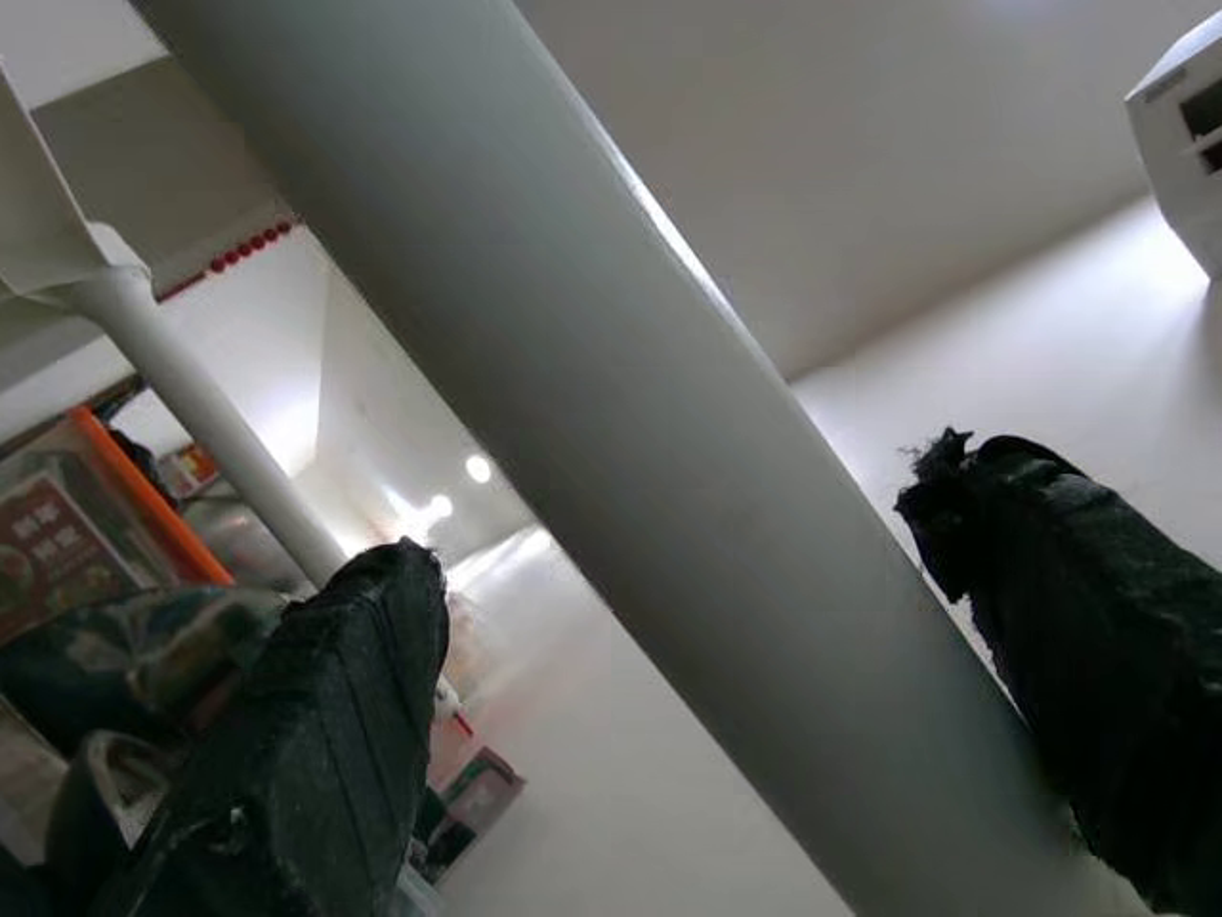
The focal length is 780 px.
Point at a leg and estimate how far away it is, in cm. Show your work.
Location: (629, 497)
Endpoints: (543, 522), (760, 350)
Span in the image = sqrt((760 - 543)**2 + (522 - 350)**2) = 277 px
True span ~ 2.7 cm
Distance from the camera = focal length * true span / span in the image = 780 * 2.7 / 277 = 7.6 cm
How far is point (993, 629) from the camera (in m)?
0.09
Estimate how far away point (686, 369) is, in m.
0.07
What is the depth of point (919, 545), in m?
0.09
